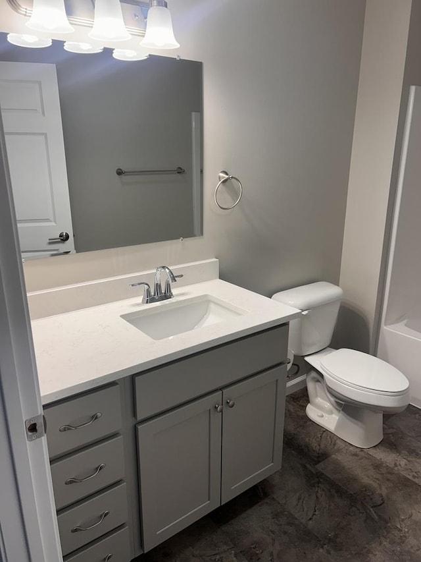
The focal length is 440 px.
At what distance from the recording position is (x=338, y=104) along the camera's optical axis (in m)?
2.46

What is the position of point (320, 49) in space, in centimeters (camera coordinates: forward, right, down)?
(227, 57, -120)

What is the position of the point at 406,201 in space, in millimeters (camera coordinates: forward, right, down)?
(2564, 1150, -462)

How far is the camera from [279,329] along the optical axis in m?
1.72

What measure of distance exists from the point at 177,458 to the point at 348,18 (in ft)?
7.73

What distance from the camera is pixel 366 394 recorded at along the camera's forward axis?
208 centimetres

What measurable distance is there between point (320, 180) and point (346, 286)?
28.8 inches

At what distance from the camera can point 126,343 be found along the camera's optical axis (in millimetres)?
1442

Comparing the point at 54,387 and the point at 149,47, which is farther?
the point at 149,47

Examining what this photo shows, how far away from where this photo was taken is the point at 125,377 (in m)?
1.34

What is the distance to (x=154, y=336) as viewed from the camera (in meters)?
1.78

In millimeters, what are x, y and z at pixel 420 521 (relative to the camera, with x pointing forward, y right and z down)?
(1826, 877, 1001)

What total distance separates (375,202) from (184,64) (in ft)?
4.54

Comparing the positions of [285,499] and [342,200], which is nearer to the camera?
[285,499]

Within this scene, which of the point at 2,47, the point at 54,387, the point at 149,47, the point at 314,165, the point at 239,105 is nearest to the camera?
the point at 54,387

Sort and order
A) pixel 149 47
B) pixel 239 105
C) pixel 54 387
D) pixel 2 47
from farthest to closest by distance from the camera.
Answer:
1. pixel 239 105
2. pixel 149 47
3. pixel 2 47
4. pixel 54 387

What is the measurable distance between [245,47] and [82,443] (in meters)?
1.76

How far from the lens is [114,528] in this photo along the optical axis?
142 centimetres

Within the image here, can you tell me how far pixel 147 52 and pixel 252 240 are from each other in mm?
1001

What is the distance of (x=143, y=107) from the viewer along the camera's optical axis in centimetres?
174

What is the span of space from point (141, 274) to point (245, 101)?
0.94 metres

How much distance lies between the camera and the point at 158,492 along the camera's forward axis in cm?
149

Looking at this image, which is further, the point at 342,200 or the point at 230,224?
the point at 342,200
